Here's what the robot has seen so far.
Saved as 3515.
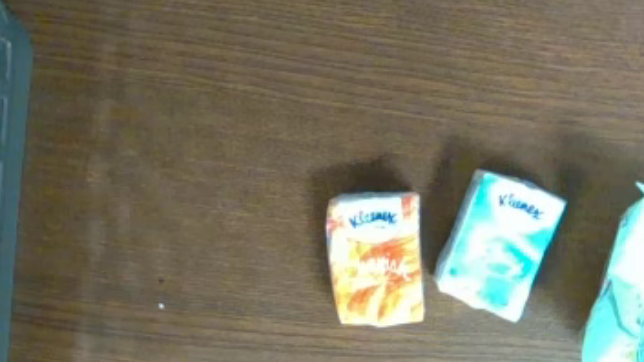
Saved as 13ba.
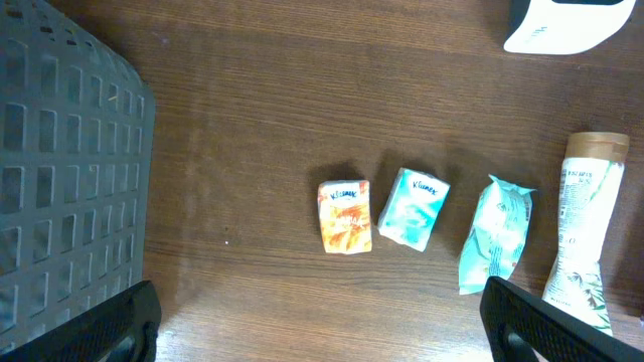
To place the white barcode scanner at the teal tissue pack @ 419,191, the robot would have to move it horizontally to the left in the image.
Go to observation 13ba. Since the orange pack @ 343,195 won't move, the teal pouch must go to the left in the image to meet it.
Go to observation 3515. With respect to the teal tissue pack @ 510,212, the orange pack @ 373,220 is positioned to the left in the frame.
